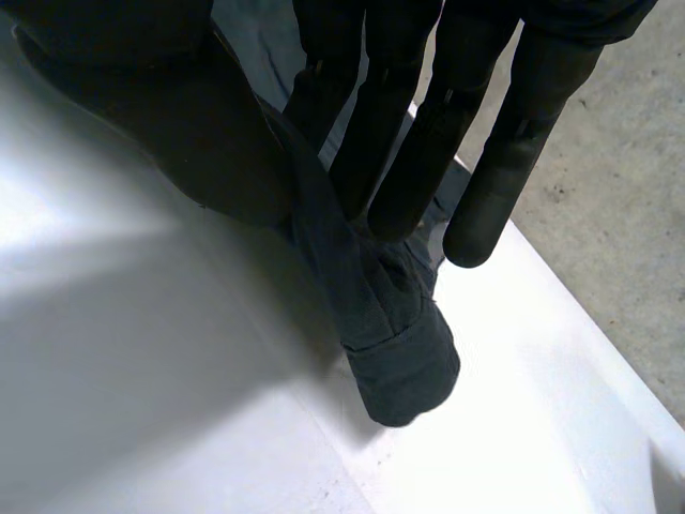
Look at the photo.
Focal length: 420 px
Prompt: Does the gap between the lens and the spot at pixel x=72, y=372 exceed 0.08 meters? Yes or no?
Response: yes

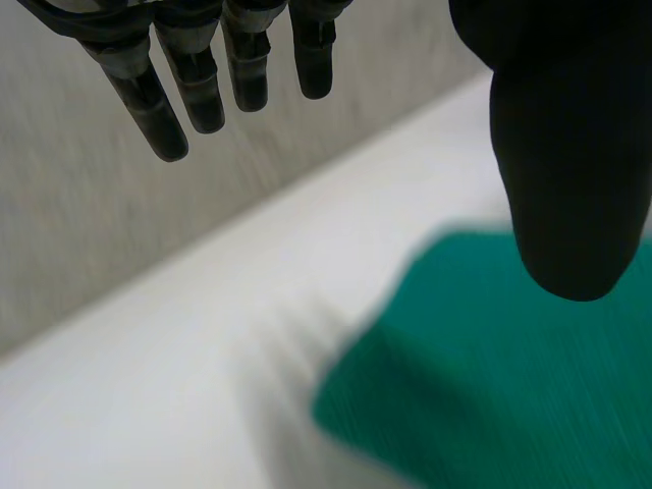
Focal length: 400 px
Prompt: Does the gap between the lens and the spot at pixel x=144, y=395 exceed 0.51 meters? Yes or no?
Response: no

